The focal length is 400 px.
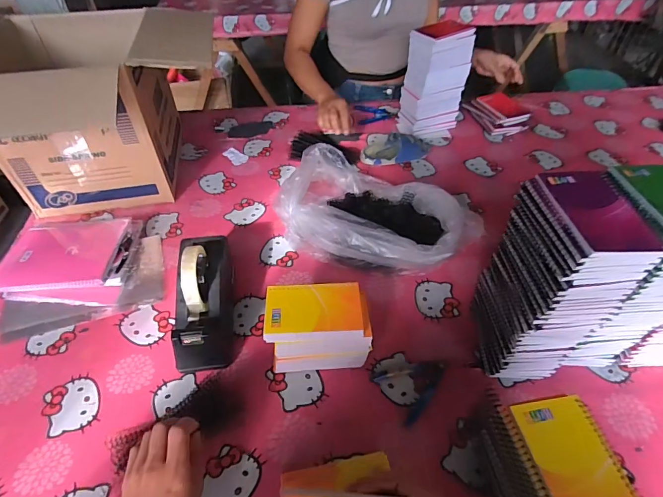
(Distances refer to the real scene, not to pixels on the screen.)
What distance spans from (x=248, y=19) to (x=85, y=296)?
66.22 inches

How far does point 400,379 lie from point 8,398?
575 millimetres

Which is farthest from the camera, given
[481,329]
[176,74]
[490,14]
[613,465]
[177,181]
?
[176,74]

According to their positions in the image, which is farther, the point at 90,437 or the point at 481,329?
the point at 481,329

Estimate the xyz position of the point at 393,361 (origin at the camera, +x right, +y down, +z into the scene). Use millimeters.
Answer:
(96, 174, 611)

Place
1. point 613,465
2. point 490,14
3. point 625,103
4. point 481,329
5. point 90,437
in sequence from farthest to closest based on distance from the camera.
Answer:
point 490,14 > point 625,103 > point 481,329 > point 90,437 > point 613,465

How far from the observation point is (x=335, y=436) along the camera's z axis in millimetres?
537

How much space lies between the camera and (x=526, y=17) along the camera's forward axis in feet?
6.621

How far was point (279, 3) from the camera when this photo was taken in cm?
208.6

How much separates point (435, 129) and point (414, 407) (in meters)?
0.787

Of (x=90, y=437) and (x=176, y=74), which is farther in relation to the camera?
(x=176, y=74)

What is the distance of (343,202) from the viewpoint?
0.831 m

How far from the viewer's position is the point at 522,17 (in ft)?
6.602

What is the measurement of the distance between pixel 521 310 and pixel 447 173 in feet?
1.763

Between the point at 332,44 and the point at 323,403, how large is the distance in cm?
100.5

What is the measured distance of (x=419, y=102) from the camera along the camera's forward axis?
1.030m

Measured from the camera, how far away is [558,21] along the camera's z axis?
2147 millimetres

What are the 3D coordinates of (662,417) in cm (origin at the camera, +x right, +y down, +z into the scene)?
(46.7, 23.8, 56.0)

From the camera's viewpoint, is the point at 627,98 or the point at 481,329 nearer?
the point at 481,329

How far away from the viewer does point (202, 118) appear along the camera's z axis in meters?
1.152

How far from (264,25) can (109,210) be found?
1425 mm

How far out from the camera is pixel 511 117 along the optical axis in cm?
109.5

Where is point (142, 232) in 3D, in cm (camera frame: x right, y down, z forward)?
(-39.0, -3.3, 82.2)
